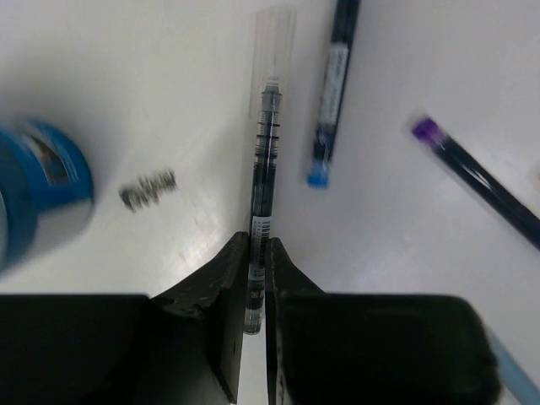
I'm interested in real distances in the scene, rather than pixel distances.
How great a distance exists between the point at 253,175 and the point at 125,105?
2.56 inches

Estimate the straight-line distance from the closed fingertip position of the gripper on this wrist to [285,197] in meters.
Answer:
0.02

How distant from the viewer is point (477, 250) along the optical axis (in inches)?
6.04

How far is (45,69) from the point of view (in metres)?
0.14

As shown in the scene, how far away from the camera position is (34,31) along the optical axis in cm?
14.0

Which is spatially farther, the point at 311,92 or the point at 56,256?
the point at 56,256

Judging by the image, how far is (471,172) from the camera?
5.58 inches

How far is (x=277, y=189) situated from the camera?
151mm

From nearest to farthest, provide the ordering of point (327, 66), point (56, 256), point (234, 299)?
point (234, 299), point (327, 66), point (56, 256)

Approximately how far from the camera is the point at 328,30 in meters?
0.14

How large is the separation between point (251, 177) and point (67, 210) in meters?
0.08

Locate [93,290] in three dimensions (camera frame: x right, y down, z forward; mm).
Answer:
(-89, 43, 165)

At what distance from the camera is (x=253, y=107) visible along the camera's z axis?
144 mm

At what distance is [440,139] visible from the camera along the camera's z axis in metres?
0.14

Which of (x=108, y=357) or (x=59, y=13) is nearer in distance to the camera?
(x=108, y=357)

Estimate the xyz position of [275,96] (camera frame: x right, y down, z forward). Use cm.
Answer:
(0.2, -4.4, 13.4)

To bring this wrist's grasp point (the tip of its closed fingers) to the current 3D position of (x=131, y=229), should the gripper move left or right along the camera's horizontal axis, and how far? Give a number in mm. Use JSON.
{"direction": "left", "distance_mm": 60}

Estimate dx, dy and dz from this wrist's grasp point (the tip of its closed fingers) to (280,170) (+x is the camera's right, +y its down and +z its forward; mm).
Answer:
(11, -32, -1)

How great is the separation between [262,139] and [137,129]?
0.06 meters

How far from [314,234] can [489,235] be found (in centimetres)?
8.1

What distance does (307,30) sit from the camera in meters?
0.14

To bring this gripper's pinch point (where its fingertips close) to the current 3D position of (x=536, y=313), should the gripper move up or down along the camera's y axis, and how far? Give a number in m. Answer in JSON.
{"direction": "down", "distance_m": 0.036}

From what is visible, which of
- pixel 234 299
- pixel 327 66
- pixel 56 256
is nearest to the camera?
pixel 234 299

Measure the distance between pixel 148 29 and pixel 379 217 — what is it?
0.13m

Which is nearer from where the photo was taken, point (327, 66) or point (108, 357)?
point (108, 357)

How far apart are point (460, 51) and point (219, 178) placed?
0.12 m

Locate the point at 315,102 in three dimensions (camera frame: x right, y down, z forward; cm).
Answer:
(2.0, -4.4, 14.2)
